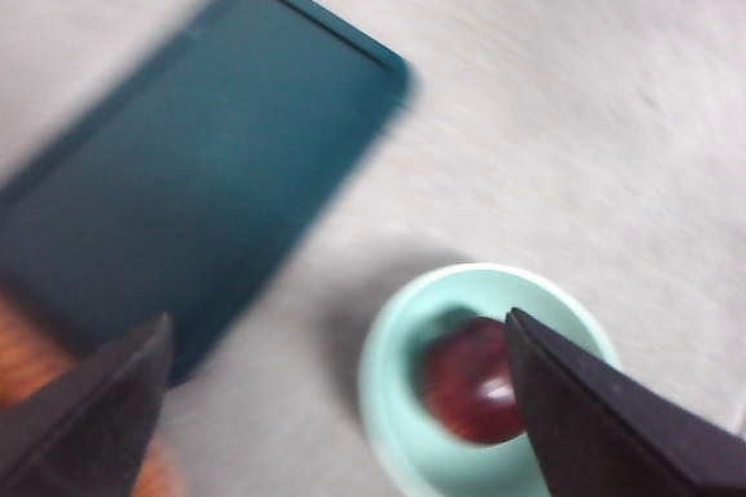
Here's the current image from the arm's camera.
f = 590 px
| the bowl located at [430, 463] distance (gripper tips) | 22.8 centimetres. |
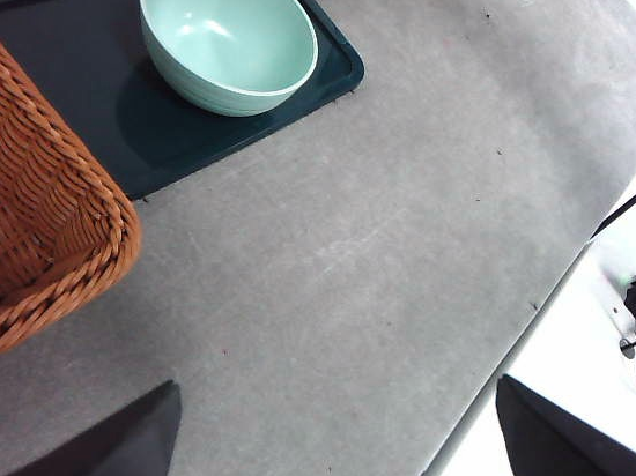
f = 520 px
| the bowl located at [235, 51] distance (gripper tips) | 36.1 centimetres. |
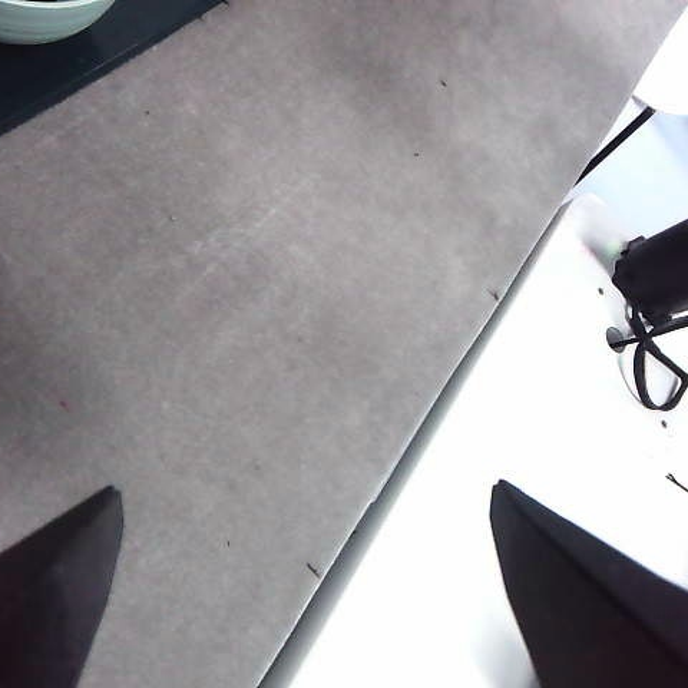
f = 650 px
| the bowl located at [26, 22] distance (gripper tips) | 26.1 centimetres. |
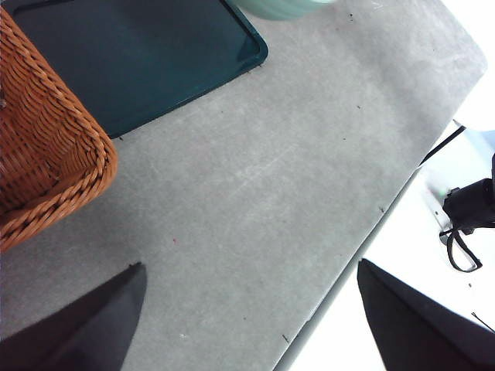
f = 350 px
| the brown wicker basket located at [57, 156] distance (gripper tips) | 23.1 centimetres. |
